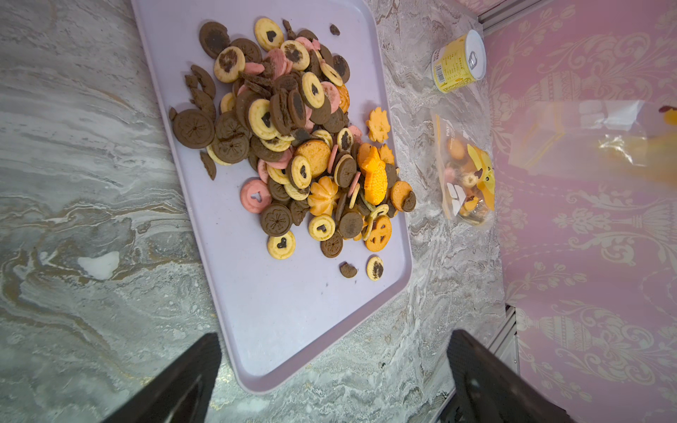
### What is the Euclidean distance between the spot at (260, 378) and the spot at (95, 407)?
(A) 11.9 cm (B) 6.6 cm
(A) 11.9 cm

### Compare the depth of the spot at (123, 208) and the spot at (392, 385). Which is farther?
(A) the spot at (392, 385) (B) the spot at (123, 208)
(A) the spot at (392, 385)

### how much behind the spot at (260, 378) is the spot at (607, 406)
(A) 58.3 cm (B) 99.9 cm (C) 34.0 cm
(C) 34.0 cm

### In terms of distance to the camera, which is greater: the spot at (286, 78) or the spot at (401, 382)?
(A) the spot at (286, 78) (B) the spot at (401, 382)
(B) the spot at (401, 382)

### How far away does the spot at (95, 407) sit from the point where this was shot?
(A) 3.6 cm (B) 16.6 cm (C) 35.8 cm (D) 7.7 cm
(B) 16.6 cm

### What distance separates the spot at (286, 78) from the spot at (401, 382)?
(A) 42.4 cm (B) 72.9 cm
(A) 42.4 cm

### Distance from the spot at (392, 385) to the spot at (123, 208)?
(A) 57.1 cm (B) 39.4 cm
(B) 39.4 cm

